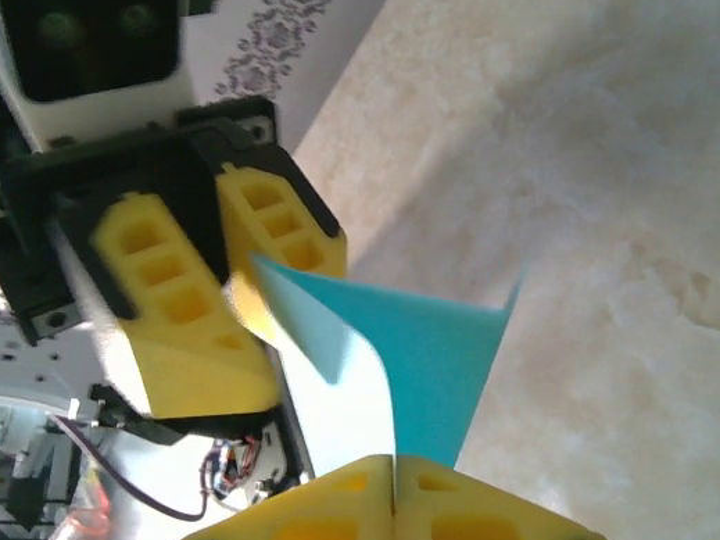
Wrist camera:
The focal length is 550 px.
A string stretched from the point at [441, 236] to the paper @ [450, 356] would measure 28cm.
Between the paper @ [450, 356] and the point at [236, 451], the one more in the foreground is the paper @ [450, 356].
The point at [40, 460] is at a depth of 126cm.
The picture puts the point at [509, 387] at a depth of 31cm.
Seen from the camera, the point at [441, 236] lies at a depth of 40cm.
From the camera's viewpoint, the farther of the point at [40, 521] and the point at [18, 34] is the point at [40, 521].
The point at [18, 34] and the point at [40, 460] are 139cm apart.
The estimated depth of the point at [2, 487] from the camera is 310cm.
